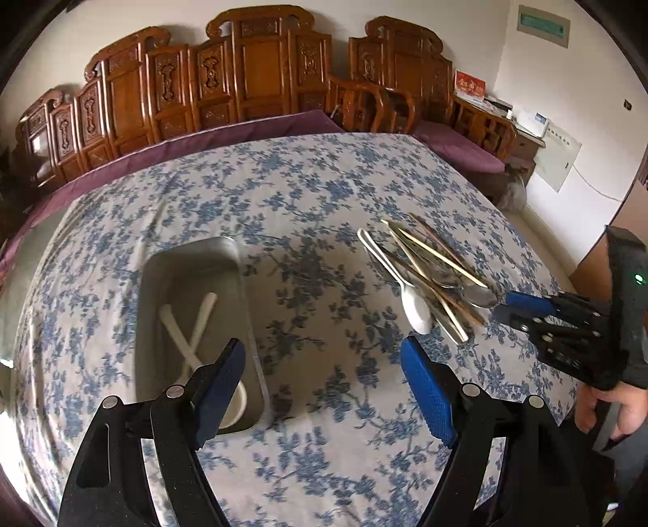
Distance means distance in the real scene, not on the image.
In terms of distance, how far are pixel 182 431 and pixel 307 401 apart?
0.590ft

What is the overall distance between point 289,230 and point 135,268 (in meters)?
0.248

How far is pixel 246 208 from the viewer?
1.264 ft

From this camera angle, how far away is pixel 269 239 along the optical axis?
0.344m

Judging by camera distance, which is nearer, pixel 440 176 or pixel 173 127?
pixel 440 176

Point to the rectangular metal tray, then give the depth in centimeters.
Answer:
(195, 260), 27.6 centimeters

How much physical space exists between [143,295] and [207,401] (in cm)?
21.5

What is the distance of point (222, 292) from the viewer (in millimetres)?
283

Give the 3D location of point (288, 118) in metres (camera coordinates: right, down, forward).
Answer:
(-0.163, -0.733, 0.985)

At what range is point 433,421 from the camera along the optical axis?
0.073m

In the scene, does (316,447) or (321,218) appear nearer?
(316,447)

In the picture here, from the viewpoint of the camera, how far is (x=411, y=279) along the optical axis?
315 mm

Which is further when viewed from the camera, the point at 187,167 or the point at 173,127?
the point at 173,127

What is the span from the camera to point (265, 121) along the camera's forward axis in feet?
3.167

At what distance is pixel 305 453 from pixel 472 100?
1937 mm

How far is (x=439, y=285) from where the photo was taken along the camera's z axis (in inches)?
12.20

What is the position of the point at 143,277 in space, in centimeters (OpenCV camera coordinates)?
(-20.4, 0.1, 22.8)

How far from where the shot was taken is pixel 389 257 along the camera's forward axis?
13.09 inches
